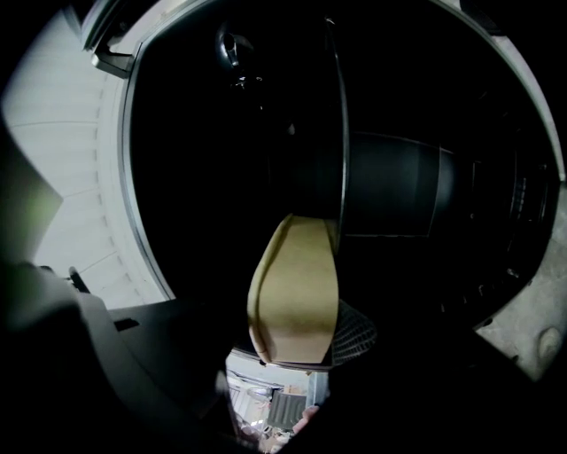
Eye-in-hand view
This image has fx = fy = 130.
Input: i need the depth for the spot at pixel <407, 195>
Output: 308 mm.
